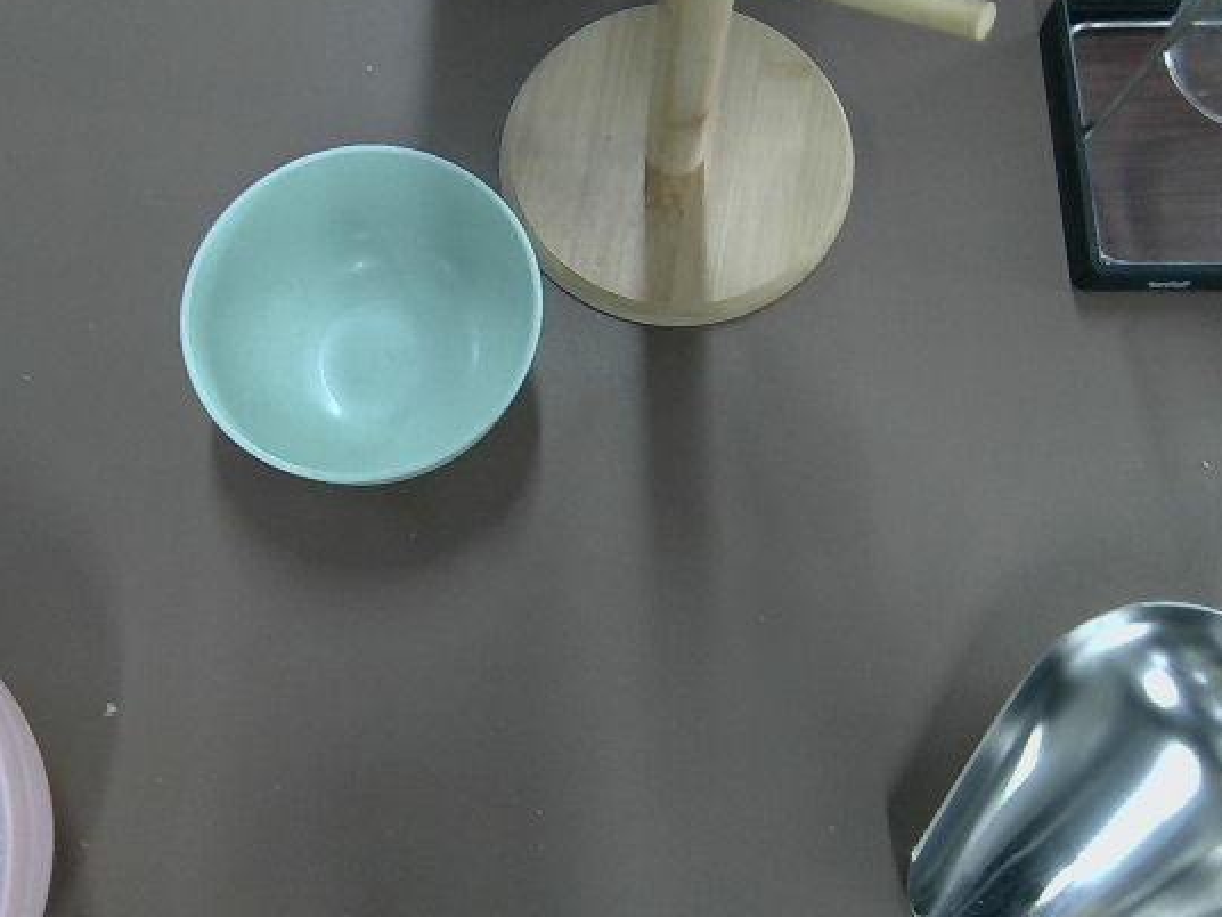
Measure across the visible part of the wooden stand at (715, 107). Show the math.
Real size ≈ 13.7 cm
Edge pixels: (586, 27), (849, 191)
Size in the image = √((849 - 586)² + (191 - 27)²) = 310 px
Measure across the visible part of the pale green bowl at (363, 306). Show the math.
Real size ≈ 13.4 cm
Edge pixels: (181, 314), (541, 314)
Size in the image = 541 - 181 = 360 px
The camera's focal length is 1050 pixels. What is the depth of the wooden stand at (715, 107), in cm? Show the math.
Depth = focal length · real size / size in the image = 1050 · 13.7 / 310 = 46.4 cm
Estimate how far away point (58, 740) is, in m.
0.41
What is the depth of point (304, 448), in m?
0.40
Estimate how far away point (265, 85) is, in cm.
48.4
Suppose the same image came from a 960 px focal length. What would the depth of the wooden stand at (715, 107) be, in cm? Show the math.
Depth = focal length · real size / size in the image = 960 · 13.7 / 310 = 42.4 cm
